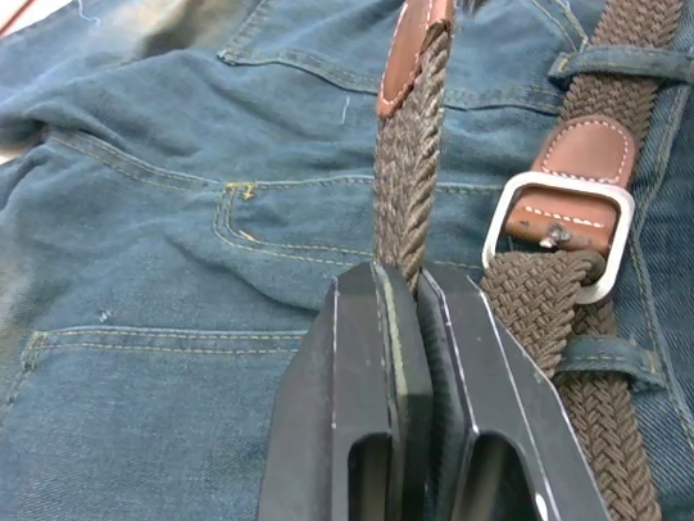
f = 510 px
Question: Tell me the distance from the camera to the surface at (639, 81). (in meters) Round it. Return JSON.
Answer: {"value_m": 0.21}

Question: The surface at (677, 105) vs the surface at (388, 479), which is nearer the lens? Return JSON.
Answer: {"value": "surface at (388, 479)"}

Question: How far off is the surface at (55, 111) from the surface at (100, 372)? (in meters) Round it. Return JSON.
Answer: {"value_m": 0.17}

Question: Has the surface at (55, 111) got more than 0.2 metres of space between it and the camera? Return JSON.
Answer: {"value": true}

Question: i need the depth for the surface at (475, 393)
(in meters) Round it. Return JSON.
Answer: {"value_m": 0.06}

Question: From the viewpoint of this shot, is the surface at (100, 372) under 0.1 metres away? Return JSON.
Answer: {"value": false}

